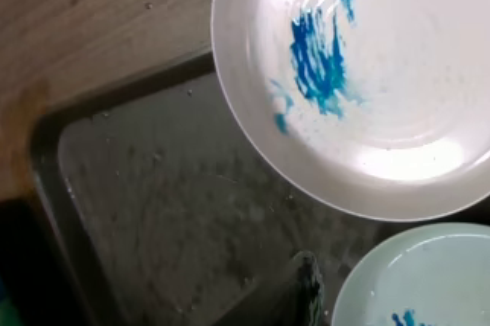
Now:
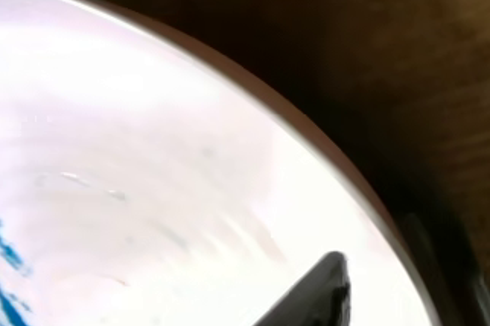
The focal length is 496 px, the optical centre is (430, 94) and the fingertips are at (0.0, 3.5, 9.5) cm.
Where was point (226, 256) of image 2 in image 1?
[447, 36]
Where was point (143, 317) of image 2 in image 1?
[398, 60]
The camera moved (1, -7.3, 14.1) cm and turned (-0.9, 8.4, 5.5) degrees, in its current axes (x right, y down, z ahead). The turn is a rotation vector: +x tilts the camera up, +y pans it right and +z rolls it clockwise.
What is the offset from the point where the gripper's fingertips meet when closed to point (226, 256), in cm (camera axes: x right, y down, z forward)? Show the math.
Same point in image 1: (447, 36)
Lens distortion: small
With the camera's turn undone = (447, 36) rotated by (0.9, -8.4, -5.5) degrees = (368, 30)
Disparity in y = 30 - 256 = -226 px
Pixels from centre = 30 - 94 = -64 px
Depth = (focal length × move down - pixels from centre × move ahead) / disparity = (496 × (-7.3) - (-64) × 14.1) / (-226) = (-3620.8 - (-902.4)) / (-226) = -2718.4 / (-226) = 12.0 cm
Right of the camera = (x - centre x) × depth / focal length = (226 - 430) × 12.0 / 496 = -4.9 cm
Down from the camera = (y - centre y) × depth / focal length = (256 - 94) × 12.0 / 496 = 3.9 cm
Offset = (right, down, depth) - fingertips = (-4.9, 3.9, 12.0) - (0.0, 3.5, 9.5) = (-4.9, 0.4, 2.5) cm
Would the fingertips close on that exact spot? no
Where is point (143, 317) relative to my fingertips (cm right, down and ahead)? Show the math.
Same point in image 1: (398, 60)
Lens distortion: small
With the camera's turn undone = (398, 60) rotated by (0.9, -8.4, -5.5) degrees = (320, 58)
Disparity in y = 58 - 317 = -259 px
Pixels from centre = 58 - 94 = -36 px
Depth = (focal length × move down - pixels from centre × move ahead) / disparity = (496 × (-7.3) - (-36) × 14.1) / (-259) = (-3620.8 - (-507.6)) / (-259) = -3113.2 / (-259) = 12.0 cm
Right of the camera = (x - centre x) × depth / focal length = (143 - 430) × 12.0 / 496 = -6.9 cm
Down from the camera = (y - centre y) × depth / focal length = (317 - 94) × 12.0 / 496 = 5.4 cm
Offset = (right, down, depth) - fingertips = (-6.9, 5.4, 12.0) - (0.0, 3.5, 9.5) = (-6.9, 1.9, 2.5) cm
Would the fingertips close on that exact spot? no
